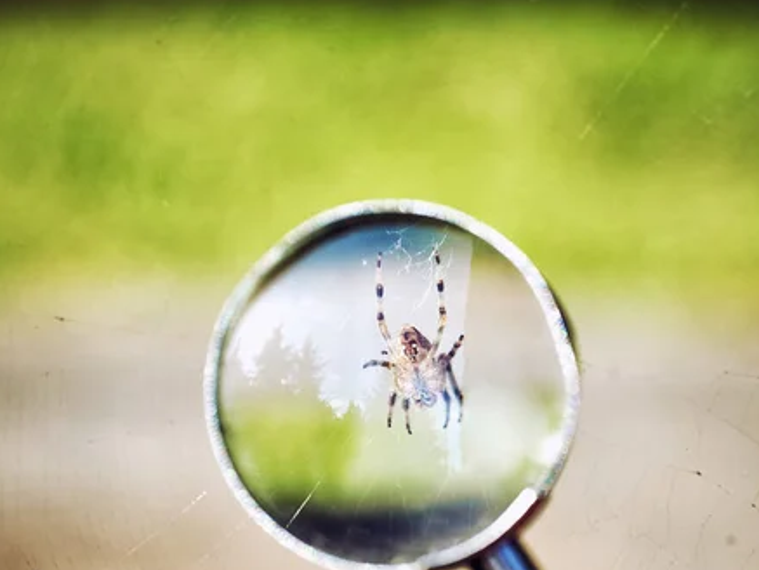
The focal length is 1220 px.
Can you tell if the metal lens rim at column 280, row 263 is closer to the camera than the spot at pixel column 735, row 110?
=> yes
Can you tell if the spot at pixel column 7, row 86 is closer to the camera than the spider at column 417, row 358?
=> no
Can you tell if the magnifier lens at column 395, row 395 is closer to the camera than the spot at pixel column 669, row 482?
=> yes
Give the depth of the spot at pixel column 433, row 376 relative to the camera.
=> The depth is 9.4in.
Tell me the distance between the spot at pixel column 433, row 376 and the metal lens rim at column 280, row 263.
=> roughly 1.5in
